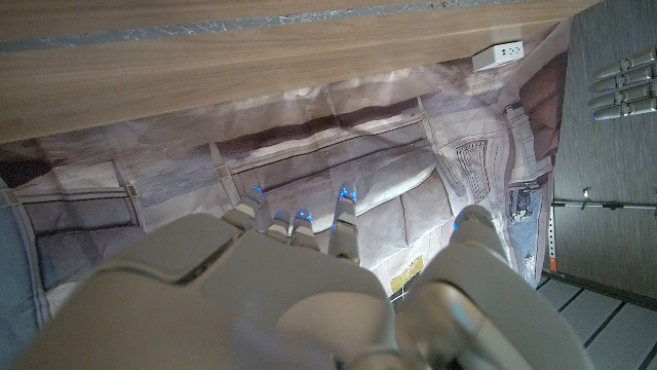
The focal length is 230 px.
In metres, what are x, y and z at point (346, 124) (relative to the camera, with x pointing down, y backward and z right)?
(-0.157, -0.572, 0.035)

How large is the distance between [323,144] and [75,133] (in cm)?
46.0

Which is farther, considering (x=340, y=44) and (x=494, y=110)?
(x=494, y=110)

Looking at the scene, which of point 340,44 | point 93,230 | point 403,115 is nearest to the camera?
point 340,44

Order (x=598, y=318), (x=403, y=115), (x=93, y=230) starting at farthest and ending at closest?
(x=598, y=318), (x=403, y=115), (x=93, y=230)

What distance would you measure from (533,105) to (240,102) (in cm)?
96.4

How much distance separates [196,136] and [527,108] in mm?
1044

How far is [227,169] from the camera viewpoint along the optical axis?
1.547 ft

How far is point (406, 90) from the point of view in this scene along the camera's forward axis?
66.3 cm

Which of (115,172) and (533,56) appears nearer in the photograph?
(115,172)

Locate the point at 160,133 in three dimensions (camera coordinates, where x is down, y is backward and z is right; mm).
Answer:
(-108, -447, -334)

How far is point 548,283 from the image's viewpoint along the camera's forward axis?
167.2cm

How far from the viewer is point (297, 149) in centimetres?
51.6

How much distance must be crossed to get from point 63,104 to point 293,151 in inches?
13.49

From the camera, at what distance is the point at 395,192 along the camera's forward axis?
1.962ft

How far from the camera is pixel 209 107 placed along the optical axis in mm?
471

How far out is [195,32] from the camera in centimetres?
25.1

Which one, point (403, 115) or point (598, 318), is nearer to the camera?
point (403, 115)

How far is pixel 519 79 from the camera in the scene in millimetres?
818

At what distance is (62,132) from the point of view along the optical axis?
394 millimetres

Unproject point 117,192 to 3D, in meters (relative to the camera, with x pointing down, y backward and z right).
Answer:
(-0.001, -0.440, -0.411)

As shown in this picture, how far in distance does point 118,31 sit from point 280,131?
12.08 inches

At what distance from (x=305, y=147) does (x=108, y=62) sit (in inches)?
12.97
